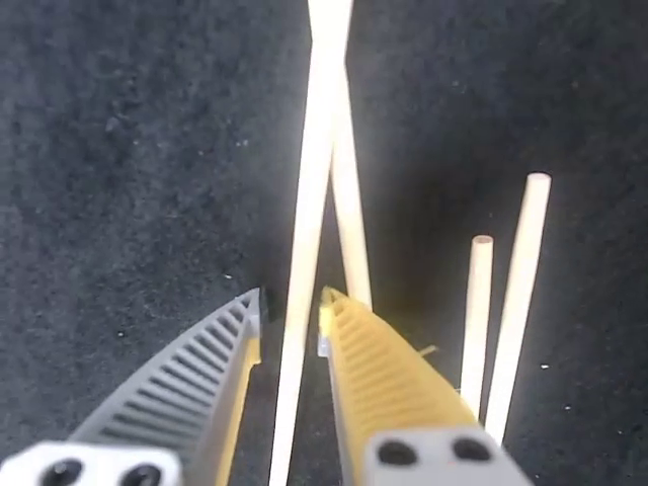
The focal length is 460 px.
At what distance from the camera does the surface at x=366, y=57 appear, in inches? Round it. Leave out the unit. 3
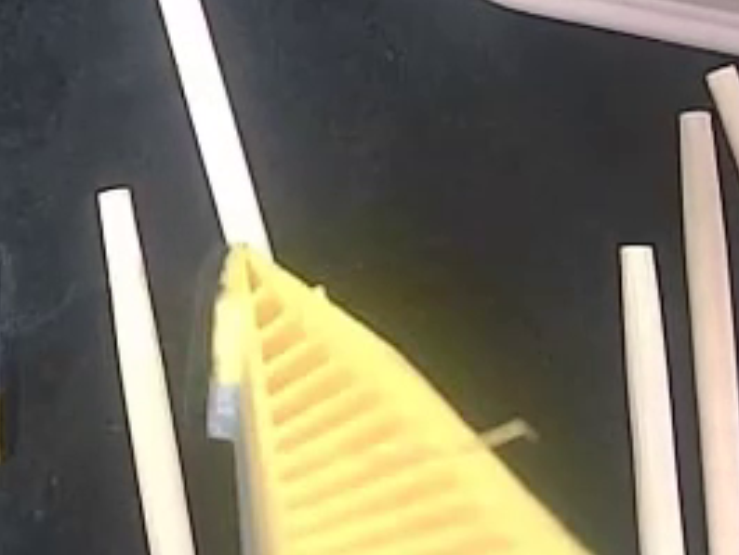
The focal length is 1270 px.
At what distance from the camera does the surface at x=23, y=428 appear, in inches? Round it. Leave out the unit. 7
